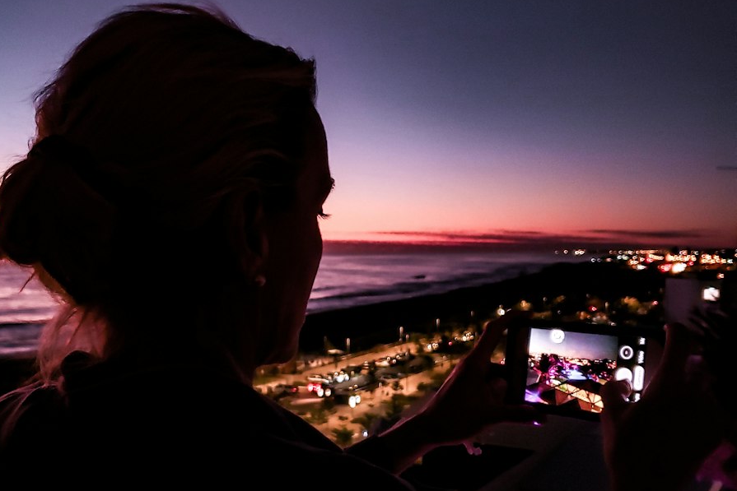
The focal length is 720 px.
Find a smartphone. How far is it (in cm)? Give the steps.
Pixel: (577, 363)
Endpoints: (508, 368), (660, 357)
Size in pixels = sqrt((660 - 508)^2 + (368 - 357)^2) = 152 px
True size: about 14.5 cm
Distance = focal length * true size / size in pixels = 720 * 14.5 / 152 = 68.7 cm
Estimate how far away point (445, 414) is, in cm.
62.5
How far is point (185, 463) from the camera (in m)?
0.298
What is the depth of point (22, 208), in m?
0.384
